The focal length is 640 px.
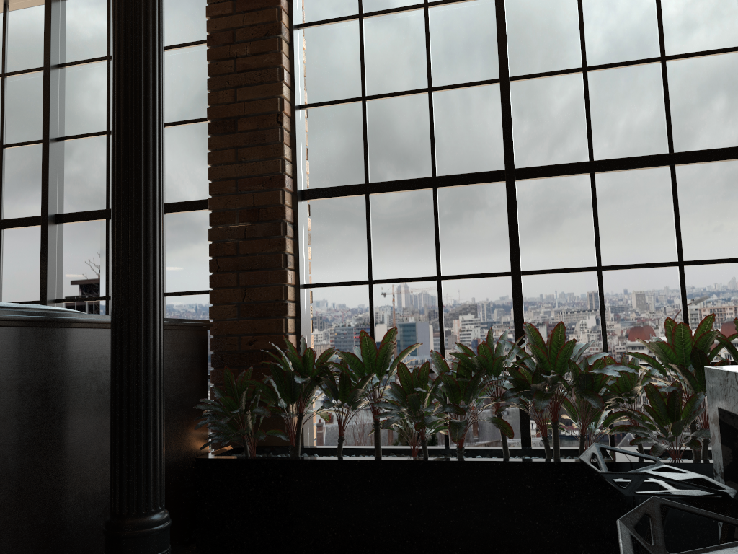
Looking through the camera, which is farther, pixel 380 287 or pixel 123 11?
pixel 380 287

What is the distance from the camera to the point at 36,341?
2.34 meters

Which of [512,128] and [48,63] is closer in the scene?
[512,128]

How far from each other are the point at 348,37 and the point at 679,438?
2.83 metres

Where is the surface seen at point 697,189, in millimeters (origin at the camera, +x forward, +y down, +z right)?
(3237, -443, 1663)

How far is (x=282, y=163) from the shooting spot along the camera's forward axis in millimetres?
3616

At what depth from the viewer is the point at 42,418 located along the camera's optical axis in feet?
7.67

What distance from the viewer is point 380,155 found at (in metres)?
3.67

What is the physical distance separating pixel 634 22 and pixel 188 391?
3.05m

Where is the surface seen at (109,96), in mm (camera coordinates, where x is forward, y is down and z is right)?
(4157, -1174, -1685)

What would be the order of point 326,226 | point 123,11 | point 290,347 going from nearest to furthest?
1. point 123,11
2. point 290,347
3. point 326,226

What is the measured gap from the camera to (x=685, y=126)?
3.28m

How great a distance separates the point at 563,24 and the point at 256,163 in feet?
6.08

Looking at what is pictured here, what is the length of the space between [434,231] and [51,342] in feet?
6.56

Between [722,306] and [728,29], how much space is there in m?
1.42

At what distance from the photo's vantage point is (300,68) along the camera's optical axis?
3.85 meters

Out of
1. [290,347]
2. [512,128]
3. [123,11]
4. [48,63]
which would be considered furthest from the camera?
[48,63]

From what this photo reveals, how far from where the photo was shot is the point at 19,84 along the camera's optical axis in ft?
14.3

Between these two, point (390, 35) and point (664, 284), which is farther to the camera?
point (390, 35)

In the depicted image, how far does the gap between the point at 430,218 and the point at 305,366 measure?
1084 millimetres

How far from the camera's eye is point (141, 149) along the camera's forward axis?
100 inches

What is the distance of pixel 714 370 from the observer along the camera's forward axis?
164 centimetres

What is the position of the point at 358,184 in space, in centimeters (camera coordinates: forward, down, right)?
(367, -53, -6)
